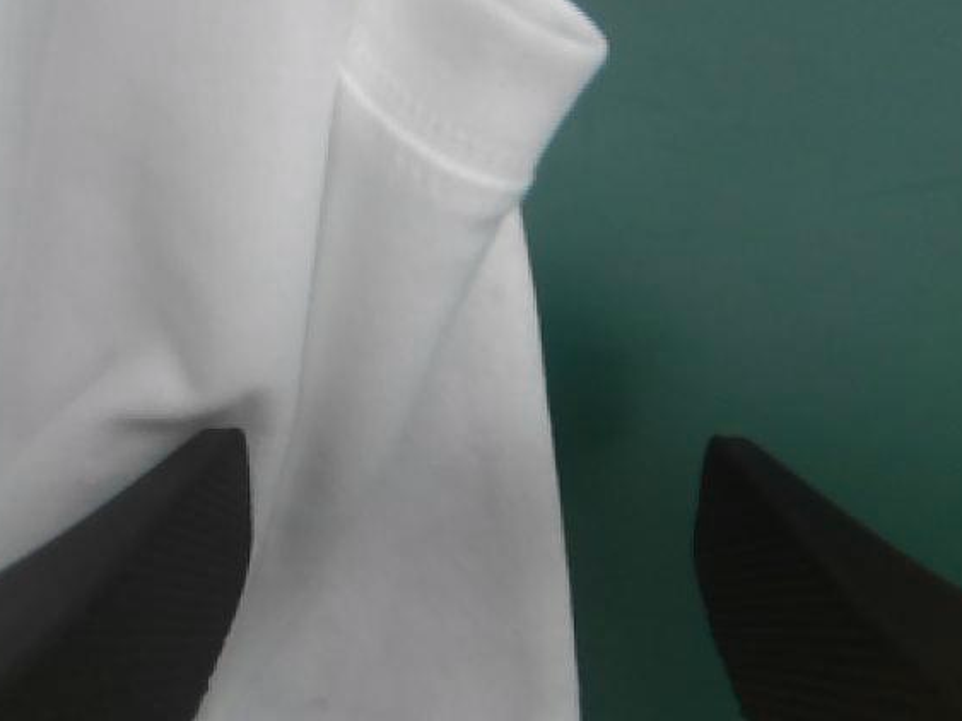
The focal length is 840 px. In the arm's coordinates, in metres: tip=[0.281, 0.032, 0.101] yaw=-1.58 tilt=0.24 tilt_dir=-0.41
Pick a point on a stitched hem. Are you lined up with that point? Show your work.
Stitched hem: at (469, 123)
Spot straight below the gripper: (462, 440)
Error right in the image ≈ 0.000 m
Error up in the image ≈ 0.053 m
Image right, in the arm's axes = (cos(yaw), sin(yaw)) = (cos(-1.58), sin(-1.58)) = (-0.009, -1.000)
Image up, in the arm's axes = (-sin(yaw), cos(yaw)) = (1.000, -0.009)
Move = error right * image right + error up * image up = 0.000 * (-0.009, -1.000) + 0.053 * (1.000, -0.009) = (0.053, 0.000) m
Target = tip + move = (0.281, 0.032) + (0.053, 0.000) = (0.334, 0.032) m
Distance to move = sqrt(0.053^2 + 0.000^2) = 0.053 m
Lined up (within 0.02 m)? 0.053 >= 0.02, so no
